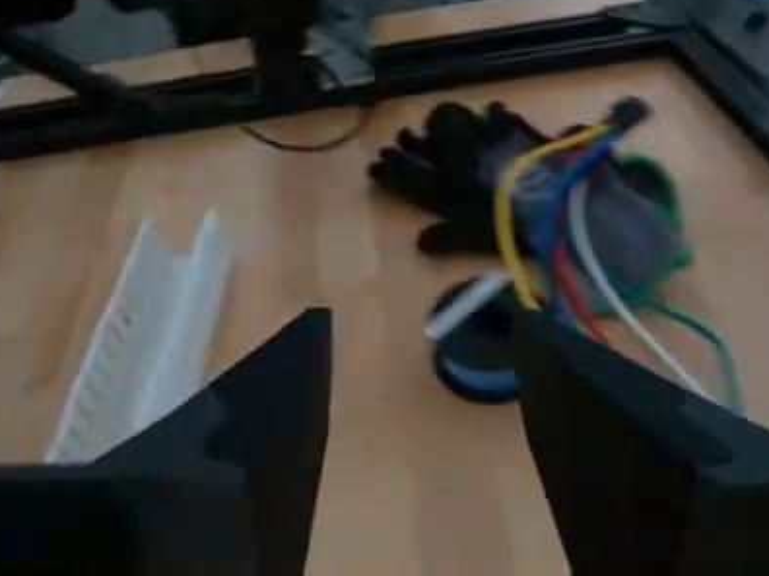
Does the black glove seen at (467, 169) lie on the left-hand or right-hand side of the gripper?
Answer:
right
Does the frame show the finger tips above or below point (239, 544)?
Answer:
above
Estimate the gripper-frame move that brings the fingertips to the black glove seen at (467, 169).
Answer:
right by 6.5 cm, down by 6.9 cm and forward by 36.4 cm
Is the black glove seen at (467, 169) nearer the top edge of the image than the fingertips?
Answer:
yes
